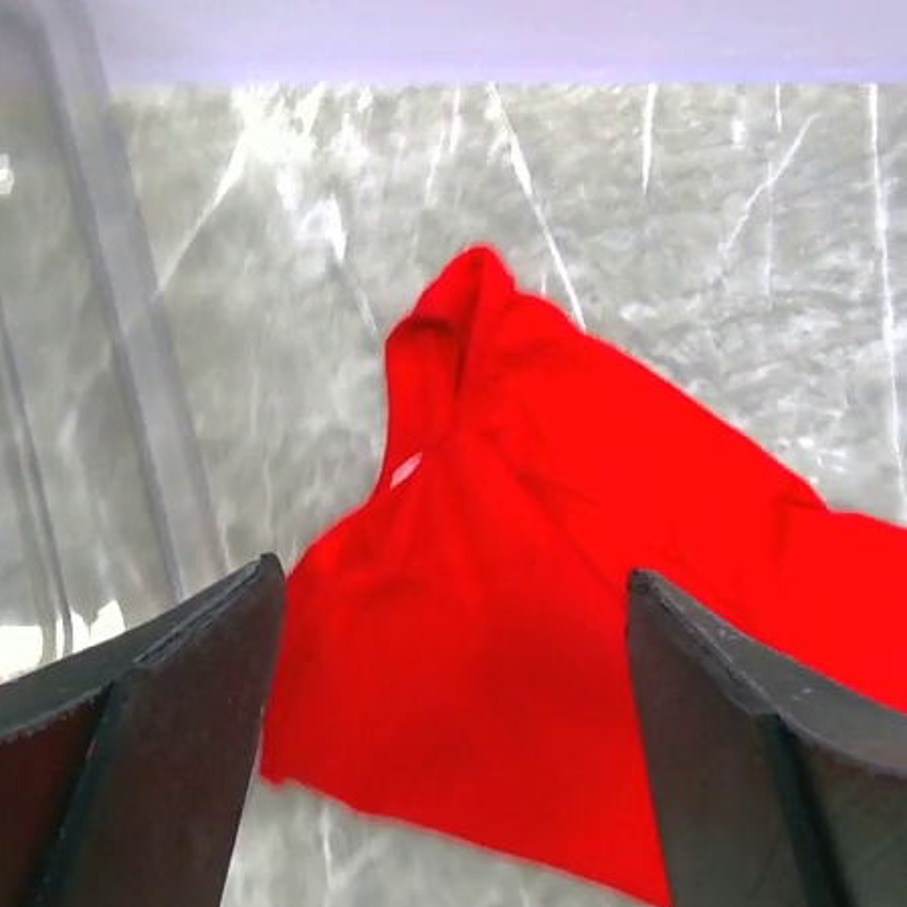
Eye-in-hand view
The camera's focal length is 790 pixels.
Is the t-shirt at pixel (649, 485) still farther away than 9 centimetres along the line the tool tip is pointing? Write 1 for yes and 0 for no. 1
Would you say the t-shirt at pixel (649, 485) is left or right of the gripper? right
